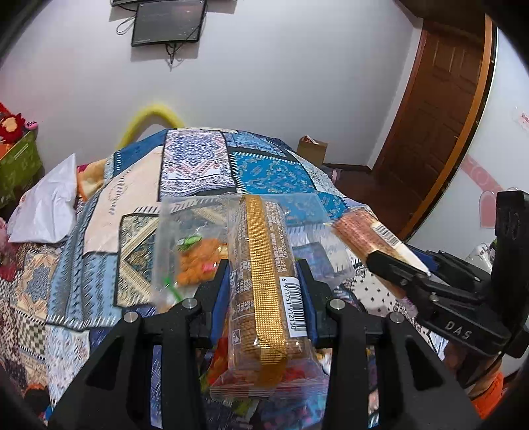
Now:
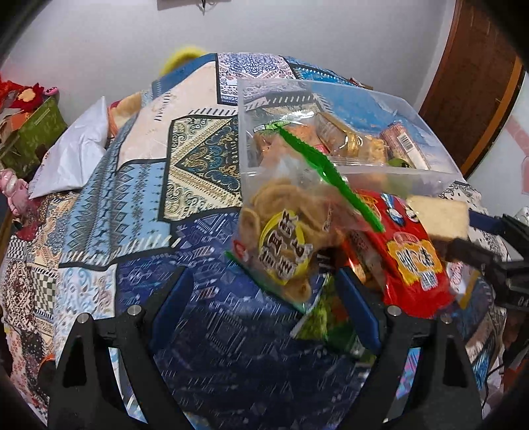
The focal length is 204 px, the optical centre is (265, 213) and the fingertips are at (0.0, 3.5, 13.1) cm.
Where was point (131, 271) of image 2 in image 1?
[99, 337]
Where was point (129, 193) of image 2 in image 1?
[93, 280]
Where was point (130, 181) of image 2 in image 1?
[93, 269]
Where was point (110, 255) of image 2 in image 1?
[83, 322]
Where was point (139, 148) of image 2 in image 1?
[98, 240]
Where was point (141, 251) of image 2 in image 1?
[104, 326]
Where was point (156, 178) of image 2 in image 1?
[111, 270]
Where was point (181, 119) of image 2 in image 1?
[128, 216]
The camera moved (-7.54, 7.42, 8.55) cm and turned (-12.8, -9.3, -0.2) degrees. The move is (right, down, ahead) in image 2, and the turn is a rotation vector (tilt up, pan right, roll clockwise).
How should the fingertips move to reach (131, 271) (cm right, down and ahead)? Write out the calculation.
In image 1: (99, 337)
Lens distortion: too large to triangulate
Depth by eye: about 15.7 cm
Right of the camera: about -12.7 cm
Down from the camera: about 5.5 cm
From the fingertips = (right, down, depth) - fingertips = (-12.7, 5.5, 15.7) - (0.0, 3.5, 13.1) = (-12.7, 2.0, 2.6) cm
Would closing now pinch that exact spot? no
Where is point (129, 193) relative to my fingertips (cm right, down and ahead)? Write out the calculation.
In image 1: (93, 280)
Lens distortion: too large to triangulate
Depth by eye: about 20.8 cm
Right of the camera: about -16.7 cm
Down from the camera: about -2.5 cm
From the fingertips = (right, down, depth) - fingertips = (-16.7, -2.5, 20.8) - (0.0, 3.5, 13.1) = (-16.7, -6.0, 7.7) cm
Would closing now pinch that exact spot? no
